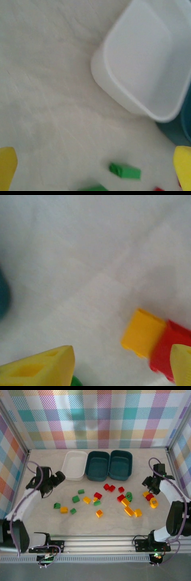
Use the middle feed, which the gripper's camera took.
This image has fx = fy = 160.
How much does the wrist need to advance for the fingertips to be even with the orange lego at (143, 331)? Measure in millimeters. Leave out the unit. 52
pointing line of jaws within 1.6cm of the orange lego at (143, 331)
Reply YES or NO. NO
